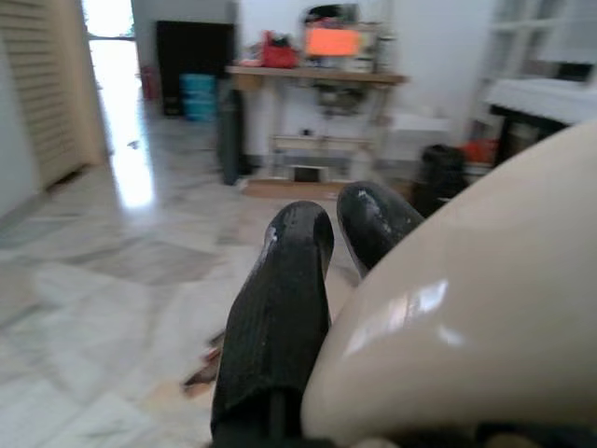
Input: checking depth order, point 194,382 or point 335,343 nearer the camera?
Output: Point 335,343
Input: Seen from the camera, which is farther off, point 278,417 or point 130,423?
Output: Point 130,423
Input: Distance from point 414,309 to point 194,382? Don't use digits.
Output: One hundred seven centimetres
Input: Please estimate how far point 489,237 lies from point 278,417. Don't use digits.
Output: Five centimetres
